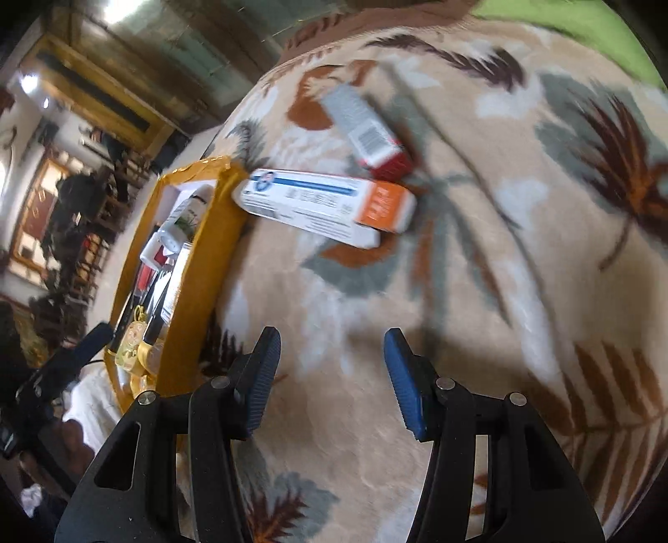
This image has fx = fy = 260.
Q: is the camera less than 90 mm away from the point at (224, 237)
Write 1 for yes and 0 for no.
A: 0
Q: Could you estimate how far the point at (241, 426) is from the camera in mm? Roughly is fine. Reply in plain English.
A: Its depth is about 66 mm.
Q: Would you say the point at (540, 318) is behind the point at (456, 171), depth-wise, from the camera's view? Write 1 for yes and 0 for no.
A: 0
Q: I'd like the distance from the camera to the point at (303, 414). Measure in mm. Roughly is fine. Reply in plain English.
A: 146 mm.
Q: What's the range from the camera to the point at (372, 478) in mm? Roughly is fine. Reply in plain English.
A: Depth: 111 mm.
